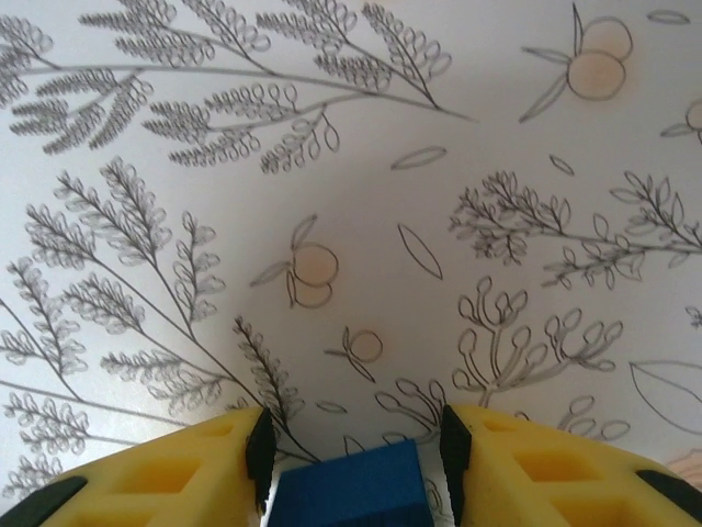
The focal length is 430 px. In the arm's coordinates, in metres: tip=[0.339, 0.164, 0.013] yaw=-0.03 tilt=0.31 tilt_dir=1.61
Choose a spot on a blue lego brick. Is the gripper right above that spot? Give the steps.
Blue lego brick: at (374, 488)
Spot straight below the gripper: (359, 424)
Offset right in the image ≈ 0.003 m
Offset up in the image ≈ -0.008 m
Image right, in the arm's axes = (cos(yaw), sin(yaw)) = (cos(-0.03), sin(-0.03)) = (1.000, -0.030)
Image up, in the arm's axes = (-sin(yaw), cos(yaw)) = (0.030, 1.000)
Move = offset right × image right + offset up × image up = 0.003 × (1.000, -0.030) + (-0.008) × (0.030, 1.000) = (0.003, -0.008) m
Target = tip + move = (0.339, 0.164) + (0.003, -0.008) = (0.342, 0.156) m
Length of the move = √(0.003² + (-0.008)²) = 0.009 m
Lined up (within 0.02 m)? 0.009 < 0.02, so yes
